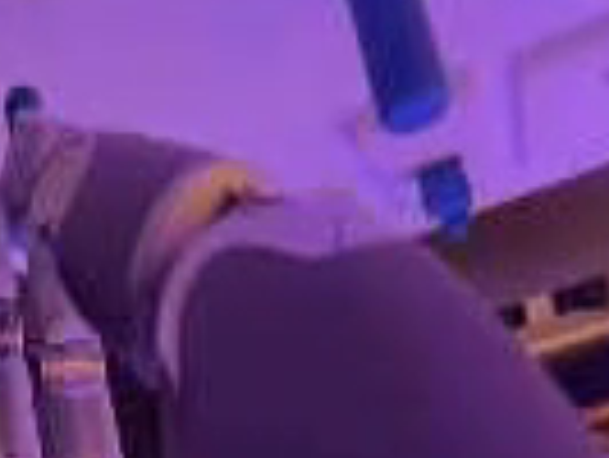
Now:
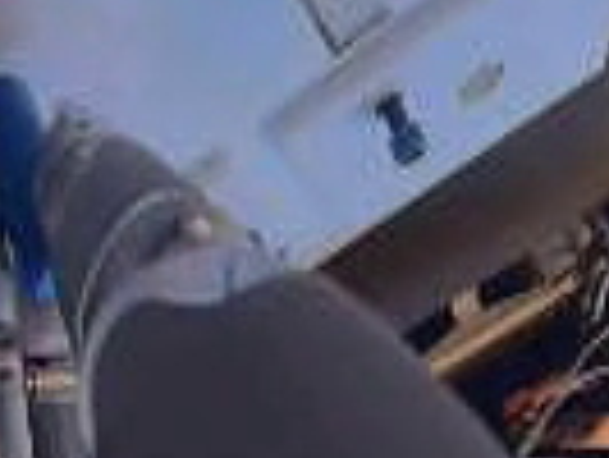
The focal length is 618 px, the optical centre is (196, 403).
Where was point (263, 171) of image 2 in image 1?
[491, 100]
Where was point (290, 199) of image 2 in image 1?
[498, 134]
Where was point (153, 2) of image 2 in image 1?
out of view
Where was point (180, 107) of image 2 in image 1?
[469, 9]
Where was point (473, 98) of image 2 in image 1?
out of view
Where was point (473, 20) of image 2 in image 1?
out of view
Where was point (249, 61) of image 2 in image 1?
out of view
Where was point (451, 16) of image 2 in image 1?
out of view
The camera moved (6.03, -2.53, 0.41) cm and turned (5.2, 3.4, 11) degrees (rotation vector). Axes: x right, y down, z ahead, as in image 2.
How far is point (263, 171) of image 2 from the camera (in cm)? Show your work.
Match in image 1: (491, 100)
Lens distortion: too large to triangulate
Depth ≈ 22.5 cm
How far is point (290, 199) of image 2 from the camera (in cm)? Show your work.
Match in image 1: (498, 134)
Lens distortion: too large to triangulate
Depth ≈ 25.5 cm
